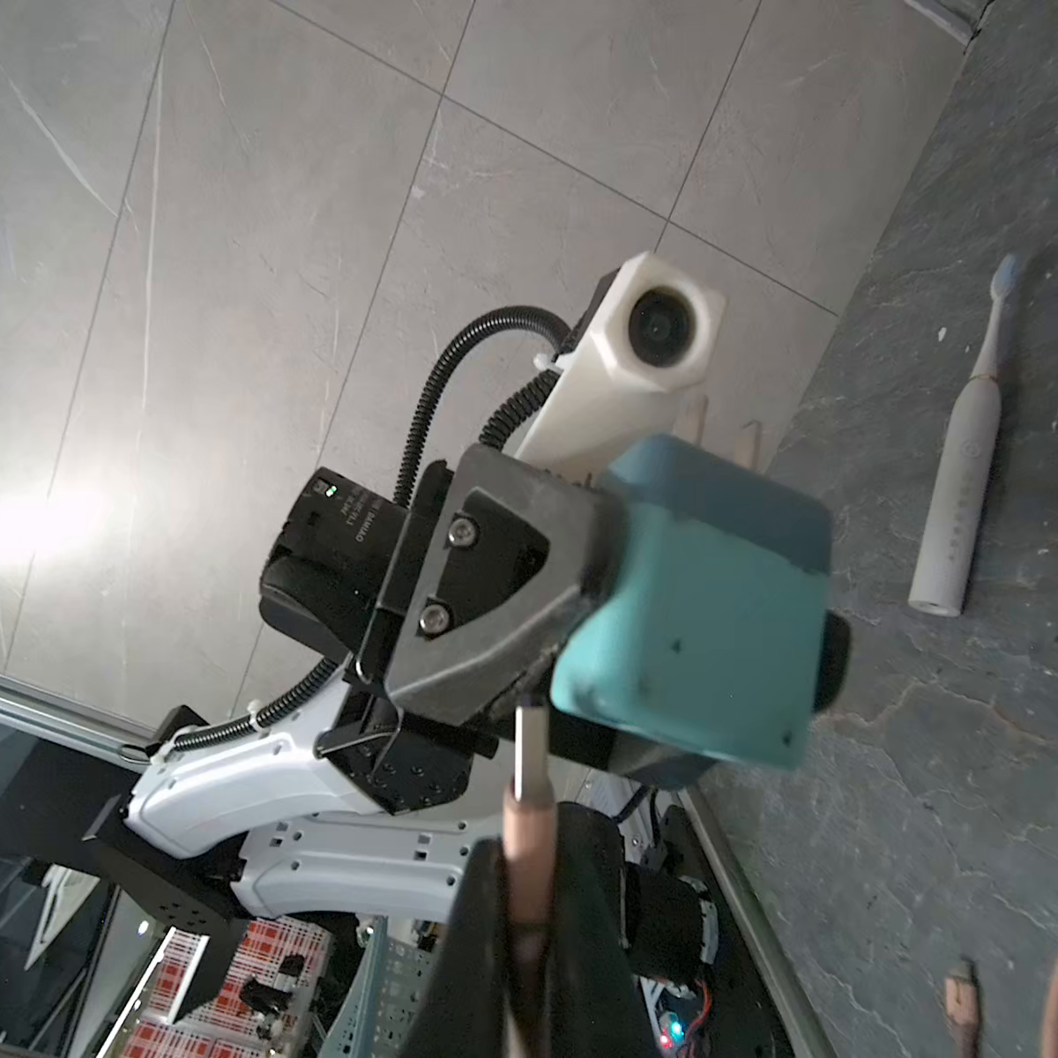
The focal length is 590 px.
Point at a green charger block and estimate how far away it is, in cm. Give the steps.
Location: (685, 666)
Edge pixels: (670, 744), (738, 466)
Size in the image = sqrt((738 - 670)^2 + (744 - 466)^2) = 286 px
True size ≈ 4.4 cm
Distance from the camera = focal length * true size / size in the image = 590 * 4.4 / 286 = 9.1 cm
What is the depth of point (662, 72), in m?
0.58
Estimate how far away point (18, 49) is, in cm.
53.0
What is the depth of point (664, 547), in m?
0.09
